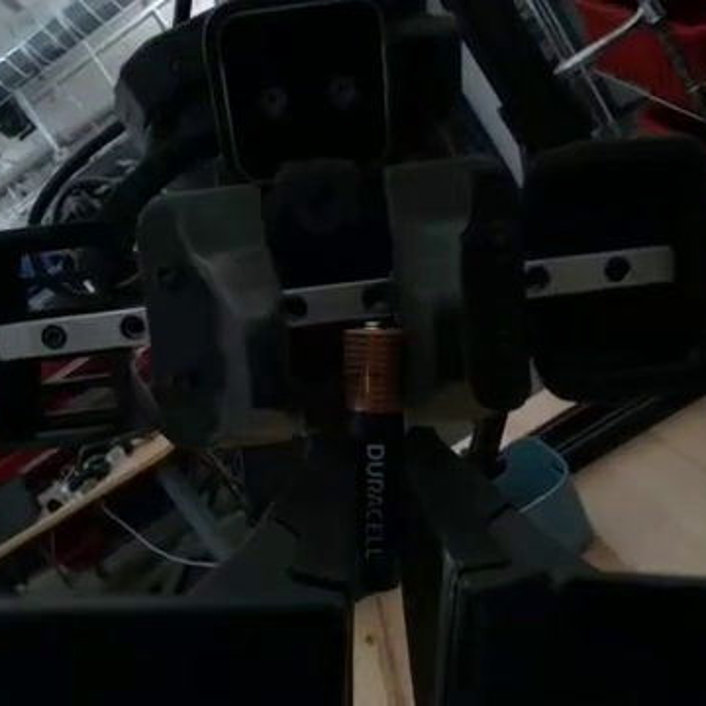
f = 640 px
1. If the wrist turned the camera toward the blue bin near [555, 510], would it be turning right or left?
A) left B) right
B
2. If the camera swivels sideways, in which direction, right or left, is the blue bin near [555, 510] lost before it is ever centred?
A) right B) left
B
